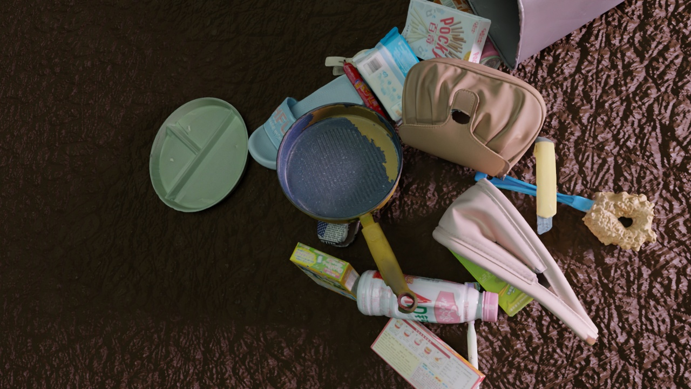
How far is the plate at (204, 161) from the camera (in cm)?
96.5
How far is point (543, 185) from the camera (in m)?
0.693
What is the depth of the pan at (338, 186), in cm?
73.3
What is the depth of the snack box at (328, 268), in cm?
75.8
